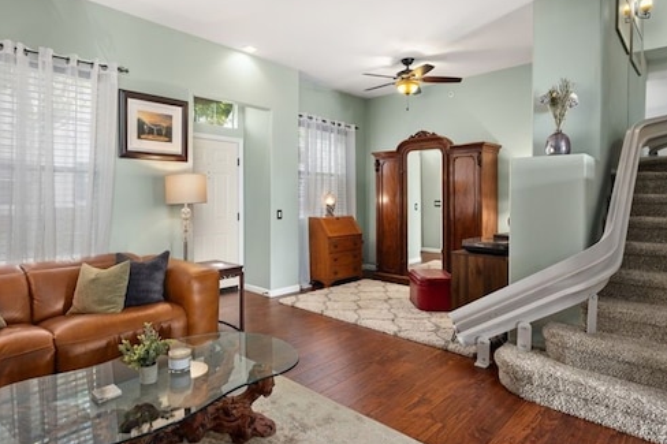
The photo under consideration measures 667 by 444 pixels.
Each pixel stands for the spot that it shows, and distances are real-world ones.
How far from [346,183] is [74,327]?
4602mm

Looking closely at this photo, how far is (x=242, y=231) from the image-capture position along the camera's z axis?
5.28 metres

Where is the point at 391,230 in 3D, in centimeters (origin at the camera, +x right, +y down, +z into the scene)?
(86, 11, 594)

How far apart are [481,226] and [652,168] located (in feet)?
5.80

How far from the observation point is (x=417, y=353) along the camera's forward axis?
10.8ft

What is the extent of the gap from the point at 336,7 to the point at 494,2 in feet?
4.59

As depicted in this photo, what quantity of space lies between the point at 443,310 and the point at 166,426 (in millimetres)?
3362

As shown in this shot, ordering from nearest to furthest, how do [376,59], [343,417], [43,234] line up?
[343,417], [43,234], [376,59]

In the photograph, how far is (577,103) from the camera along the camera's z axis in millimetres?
3226

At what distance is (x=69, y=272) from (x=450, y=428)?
9.16 ft

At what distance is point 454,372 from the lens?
294 centimetres

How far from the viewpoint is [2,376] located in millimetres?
2092

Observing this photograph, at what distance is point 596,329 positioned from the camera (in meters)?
2.68

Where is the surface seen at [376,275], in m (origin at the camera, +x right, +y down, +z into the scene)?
(0.65, 0.81, 6.12)

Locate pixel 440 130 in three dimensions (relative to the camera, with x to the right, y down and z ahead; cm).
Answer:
(163, -141, 602)

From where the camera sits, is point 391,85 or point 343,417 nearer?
point 343,417

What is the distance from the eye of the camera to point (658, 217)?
3.23 meters

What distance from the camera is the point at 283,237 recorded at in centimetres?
515

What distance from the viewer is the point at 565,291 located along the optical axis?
2694 mm

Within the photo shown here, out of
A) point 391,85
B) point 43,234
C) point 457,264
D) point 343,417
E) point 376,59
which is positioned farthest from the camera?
point 391,85

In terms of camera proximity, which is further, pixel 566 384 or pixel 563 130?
pixel 563 130

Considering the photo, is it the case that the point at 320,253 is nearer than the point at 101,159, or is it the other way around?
the point at 101,159

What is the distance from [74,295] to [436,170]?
461 centimetres
